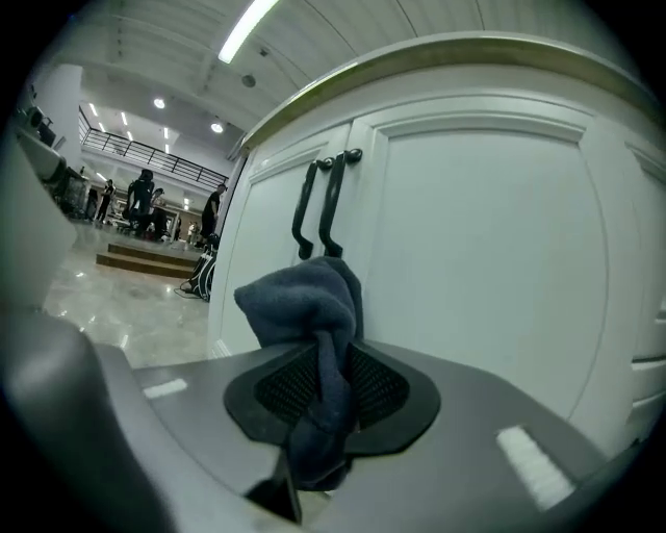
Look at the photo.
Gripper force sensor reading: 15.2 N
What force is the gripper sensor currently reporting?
The gripper force sensor is reporting 15.2 N.
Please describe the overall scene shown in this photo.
The photo shows a wide-angle view of a spacious indoor area, with a gripper holding a dark blue-grey cloth in front of a white cabinet with black handles. In the background on the left, several people stand near low steps on a glossy floor. Bright lights are mounted on the ceiling, and an upper level with a railing is visible.
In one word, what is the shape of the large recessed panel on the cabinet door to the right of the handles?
Rectangular
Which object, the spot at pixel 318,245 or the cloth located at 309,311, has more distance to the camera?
The spot at pixel 318,245
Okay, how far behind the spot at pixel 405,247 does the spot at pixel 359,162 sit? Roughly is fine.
3cm
